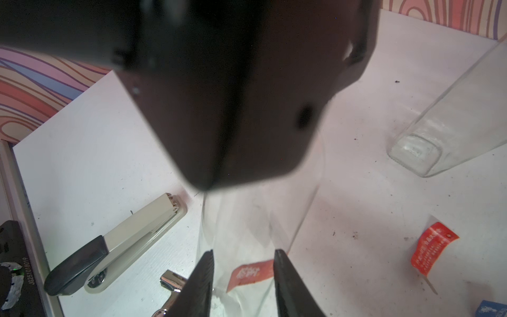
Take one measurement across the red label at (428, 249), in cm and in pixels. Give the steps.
Actual size ≈ 5.6 cm
Endpoints: (414, 267), (447, 227)
Apparent size = √((447 − 414)² + (267 − 227)²) = 52 px
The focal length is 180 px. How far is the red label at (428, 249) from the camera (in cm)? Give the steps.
Depth = focal length × actual size ÷ apparent size = 180 × 5.6 ÷ 52 = 19.4 cm
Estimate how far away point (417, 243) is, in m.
0.20
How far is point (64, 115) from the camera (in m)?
0.39
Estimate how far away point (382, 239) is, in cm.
20.6
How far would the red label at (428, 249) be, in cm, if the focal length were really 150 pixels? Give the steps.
Depth = focal length × actual size ÷ apparent size = 150 × 5.6 ÷ 52 = 16.2 cm
